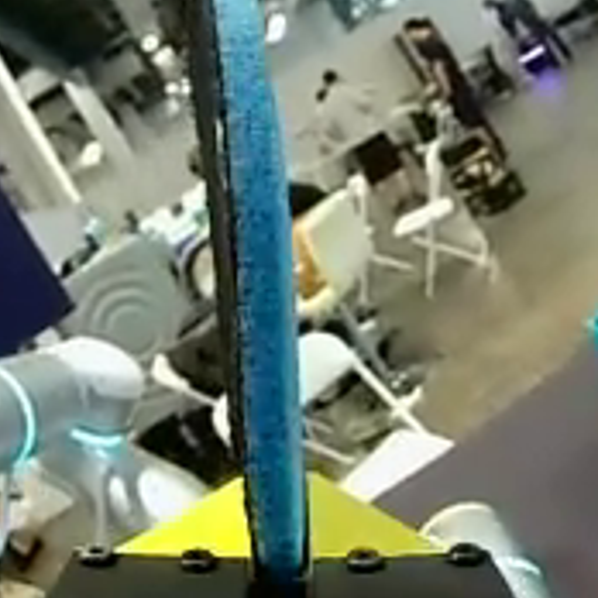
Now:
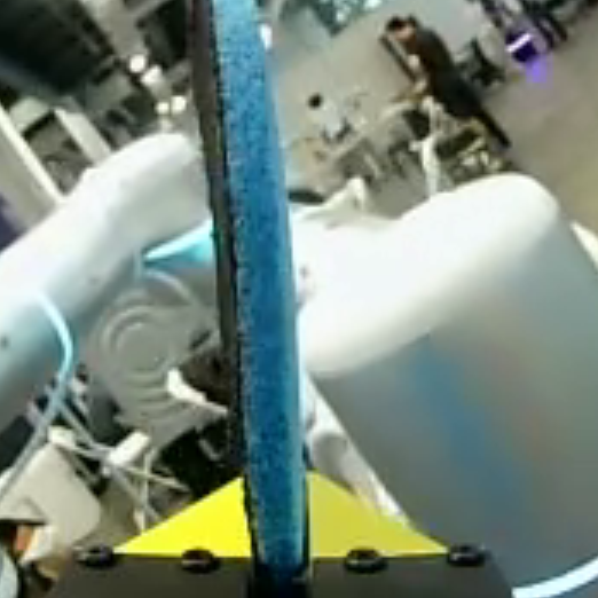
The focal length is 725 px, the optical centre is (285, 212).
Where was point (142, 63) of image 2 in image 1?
[154, 43]
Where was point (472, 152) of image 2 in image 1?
[476, 161]
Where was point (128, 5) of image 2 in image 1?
out of view
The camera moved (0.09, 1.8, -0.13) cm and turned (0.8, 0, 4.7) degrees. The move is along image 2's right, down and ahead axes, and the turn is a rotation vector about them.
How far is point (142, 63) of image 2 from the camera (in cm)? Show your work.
In image 1: (154, 43)
Lens distortion: small
With the camera's turn undone = (154, 43) rotated by (-0.8, 0, -4.7) degrees = (141, 65)
Disparity in y = 65 - 63 = 2 px, too small to triangulate
Depth ~ 735.3 cm
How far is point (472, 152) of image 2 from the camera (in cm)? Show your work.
In image 1: (476, 161)
Lens distortion: small
With the camera's turn undone = (476, 161) rotated by (-0.8, 0, -4.7) degrees = (471, 156)
Disparity in y = 156 - 152 = 4 px, too small to triangulate
Depth ~ 487.0 cm
